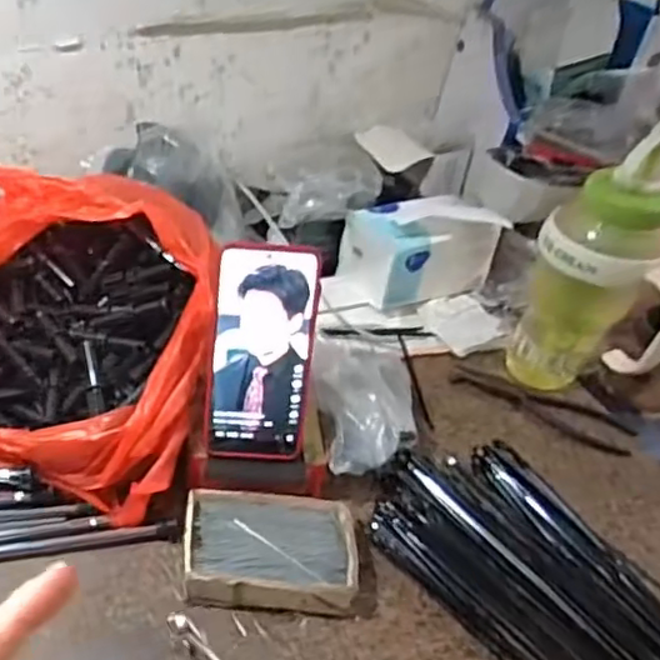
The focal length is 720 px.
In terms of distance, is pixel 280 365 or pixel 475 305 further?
pixel 475 305

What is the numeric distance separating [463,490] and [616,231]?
26.7cm

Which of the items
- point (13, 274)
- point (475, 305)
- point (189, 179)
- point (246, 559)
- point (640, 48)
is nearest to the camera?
point (246, 559)

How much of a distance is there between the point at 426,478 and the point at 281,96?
49.7cm

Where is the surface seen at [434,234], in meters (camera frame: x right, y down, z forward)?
(0.099, -0.092, 0.812)

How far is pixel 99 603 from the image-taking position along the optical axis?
495mm

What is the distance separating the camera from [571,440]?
75.3 cm

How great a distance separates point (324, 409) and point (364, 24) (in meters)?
0.486

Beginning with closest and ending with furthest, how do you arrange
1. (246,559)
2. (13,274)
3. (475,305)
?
(246,559) < (13,274) < (475,305)

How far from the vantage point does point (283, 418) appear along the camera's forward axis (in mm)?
573

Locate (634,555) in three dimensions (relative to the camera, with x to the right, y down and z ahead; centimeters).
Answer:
(24.8, 19.5, 65.1)

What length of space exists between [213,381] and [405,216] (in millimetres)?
328

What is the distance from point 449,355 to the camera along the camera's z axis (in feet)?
2.713

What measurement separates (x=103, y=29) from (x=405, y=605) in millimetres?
628

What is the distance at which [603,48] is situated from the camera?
3.233 ft

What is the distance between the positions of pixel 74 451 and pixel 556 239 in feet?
1.557

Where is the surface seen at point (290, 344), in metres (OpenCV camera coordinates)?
(-0.034, 0.014, 0.567)

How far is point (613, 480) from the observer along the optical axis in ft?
2.346

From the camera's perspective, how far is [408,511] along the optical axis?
0.623 metres

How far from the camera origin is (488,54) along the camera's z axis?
3.053 ft

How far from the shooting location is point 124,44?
0.777 metres

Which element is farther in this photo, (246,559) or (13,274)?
(13,274)

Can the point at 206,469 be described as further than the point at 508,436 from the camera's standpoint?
No
